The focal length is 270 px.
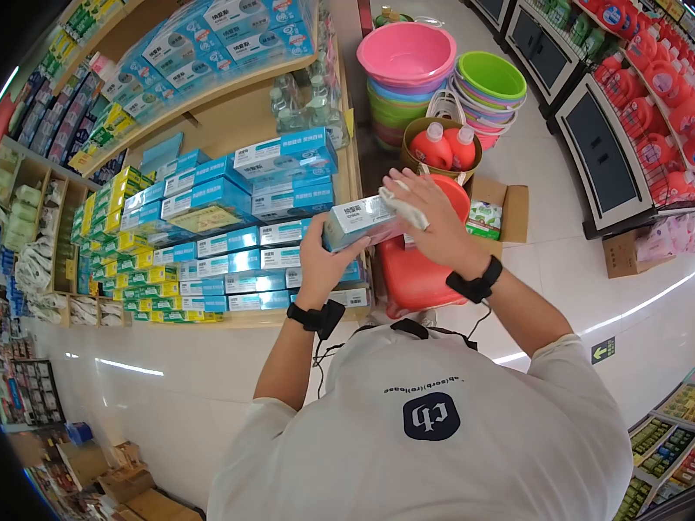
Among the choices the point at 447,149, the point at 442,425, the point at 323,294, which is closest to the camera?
the point at 442,425

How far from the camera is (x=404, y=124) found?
3.679 ft

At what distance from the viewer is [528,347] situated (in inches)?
13.28

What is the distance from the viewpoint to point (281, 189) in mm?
565

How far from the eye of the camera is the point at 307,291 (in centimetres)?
40.8

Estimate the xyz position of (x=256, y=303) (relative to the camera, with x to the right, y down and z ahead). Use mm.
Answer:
(-244, 113, 679)

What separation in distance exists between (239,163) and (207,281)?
396mm

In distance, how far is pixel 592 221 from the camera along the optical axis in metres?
1.180

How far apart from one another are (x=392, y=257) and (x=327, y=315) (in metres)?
0.503

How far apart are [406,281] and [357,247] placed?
20.41 inches

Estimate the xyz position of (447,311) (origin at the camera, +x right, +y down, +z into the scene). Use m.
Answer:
(0.541, 0.282, 1.367)

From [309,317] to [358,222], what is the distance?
6.68 inches

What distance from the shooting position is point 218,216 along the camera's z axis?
0.517 meters

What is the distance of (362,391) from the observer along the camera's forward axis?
0.316 metres

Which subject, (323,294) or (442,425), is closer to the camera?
(442,425)

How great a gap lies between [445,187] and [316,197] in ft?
1.443

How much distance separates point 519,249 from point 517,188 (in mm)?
617

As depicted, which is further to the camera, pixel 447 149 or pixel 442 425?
pixel 447 149

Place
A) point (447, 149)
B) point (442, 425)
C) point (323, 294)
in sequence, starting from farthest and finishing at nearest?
point (447, 149) → point (323, 294) → point (442, 425)

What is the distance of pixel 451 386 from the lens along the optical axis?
275 mm

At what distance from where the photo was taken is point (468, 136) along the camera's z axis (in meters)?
0.872

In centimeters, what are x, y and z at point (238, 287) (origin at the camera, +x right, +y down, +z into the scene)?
(-30.2, 7.4, 69.4)
